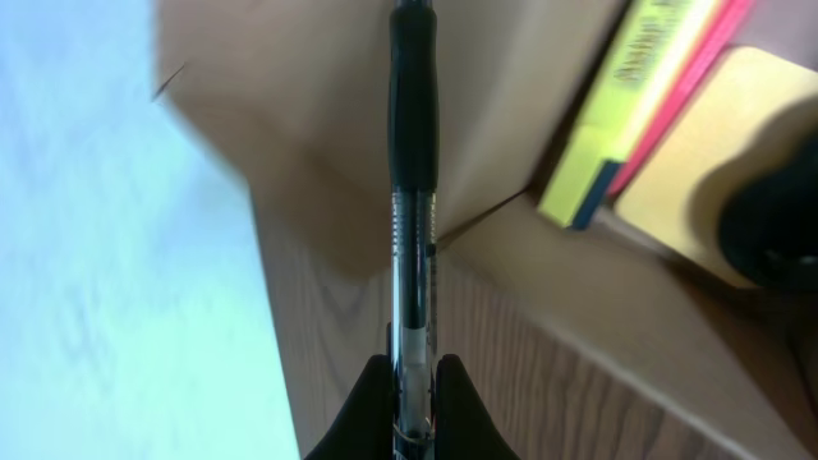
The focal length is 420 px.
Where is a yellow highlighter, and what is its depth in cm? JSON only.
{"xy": [662, 27], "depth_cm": 14.4}
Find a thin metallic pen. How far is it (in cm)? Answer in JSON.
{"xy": [418, 375], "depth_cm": 8.0}
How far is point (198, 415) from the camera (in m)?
0.364
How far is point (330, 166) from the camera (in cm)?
18.0
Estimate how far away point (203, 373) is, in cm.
36.1
